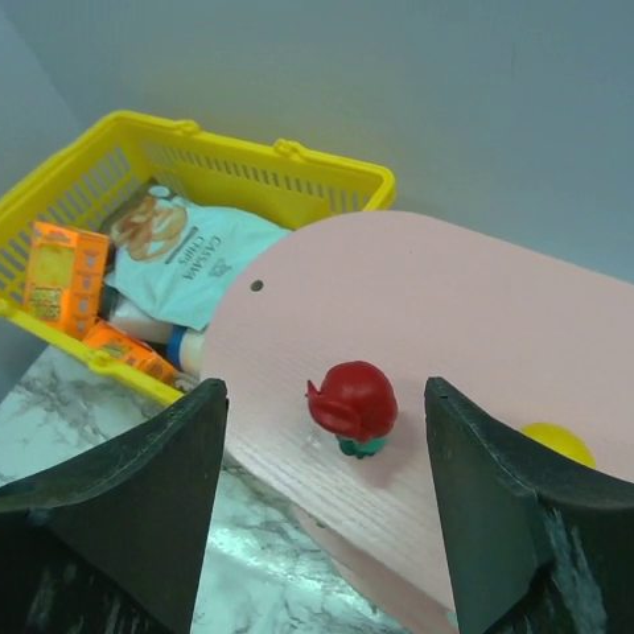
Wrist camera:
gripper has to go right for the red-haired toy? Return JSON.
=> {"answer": true}
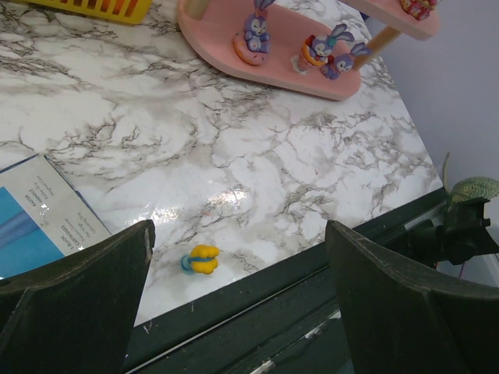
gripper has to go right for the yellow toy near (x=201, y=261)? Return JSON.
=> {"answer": false}
